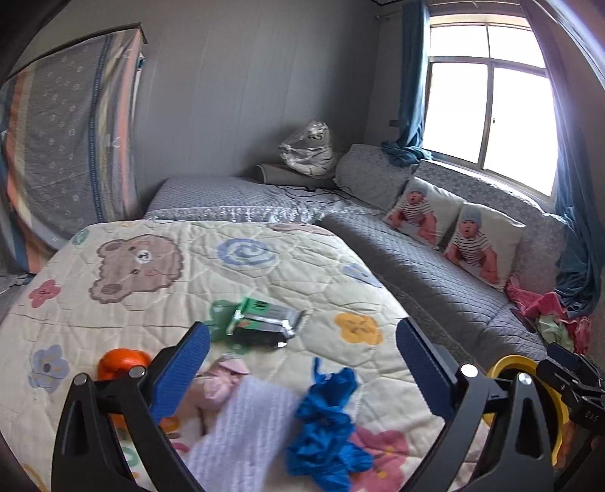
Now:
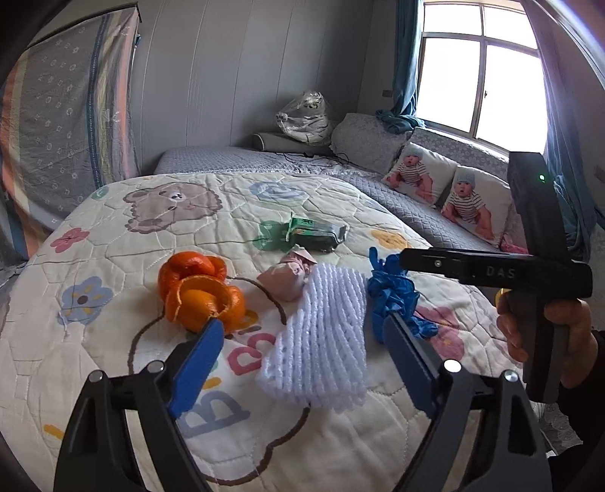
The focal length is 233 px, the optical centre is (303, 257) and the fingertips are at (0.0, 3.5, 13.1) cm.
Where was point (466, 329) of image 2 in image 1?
[416, 455]
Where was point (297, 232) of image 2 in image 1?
[241, 325]
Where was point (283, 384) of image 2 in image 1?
out of view
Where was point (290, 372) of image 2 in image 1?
out of view
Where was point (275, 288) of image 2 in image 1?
[196, 400]
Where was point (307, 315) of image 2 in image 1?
[212, 443]
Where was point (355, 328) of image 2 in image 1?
[256, 469]
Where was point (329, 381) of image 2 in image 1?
out of view
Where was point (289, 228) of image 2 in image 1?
[238, 314]
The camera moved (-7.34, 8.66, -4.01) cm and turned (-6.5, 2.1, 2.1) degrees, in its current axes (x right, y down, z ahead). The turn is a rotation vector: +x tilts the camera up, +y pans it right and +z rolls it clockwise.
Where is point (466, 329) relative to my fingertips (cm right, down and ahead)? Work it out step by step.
Same point in image 1: (416, 455)
Lens distortion: too large to triangulate
Depth ≈ 20.2 cm
Right of the camera ≈ 18.0 cm
Down from the camera ≈ 8.0 cm
From the fingertips = (right, down, depth) − fingertips = (18.0, 8.0, 20.2) − (0.0, 3.5, 13.1) = (18.0, 4.5, 7.1) cm
Between the fingers? no
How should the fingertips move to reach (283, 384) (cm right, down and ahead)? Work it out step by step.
Same point in image 1: out of view, so can't triangulate
Depth ≈ 12.6 cm
Right of the camera ≈ -1.2 cm
Down from the camera ≈ 7.7 cm
From the fingertips = (right, down, depth) − fingertips = (-1.2, 7.7, 12.6) − (0.0, 3.5, 13.1) = (-1.2, 4.2, -0.5) cm
Between the fingers? no
